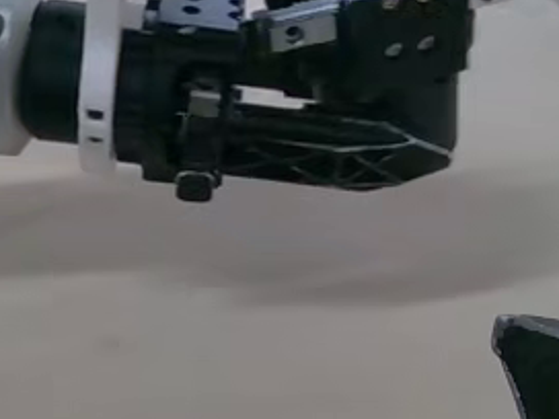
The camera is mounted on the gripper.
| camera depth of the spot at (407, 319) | 0.281 m |
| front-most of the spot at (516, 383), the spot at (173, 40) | the spot at (516, 383) |
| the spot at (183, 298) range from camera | 0.284 m |
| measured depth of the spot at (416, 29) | 0.237 m |
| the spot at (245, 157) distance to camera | 0.250 m |
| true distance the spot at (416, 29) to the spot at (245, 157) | 0.062 m |
